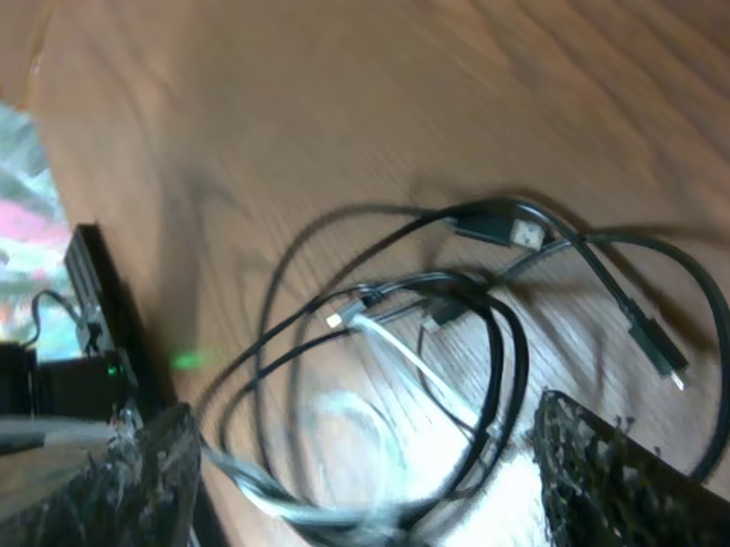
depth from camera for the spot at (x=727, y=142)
Close to 0.182 m.
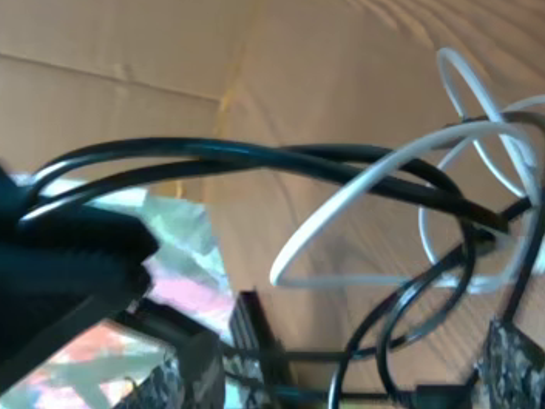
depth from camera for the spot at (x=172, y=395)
Close to 0.076 m.
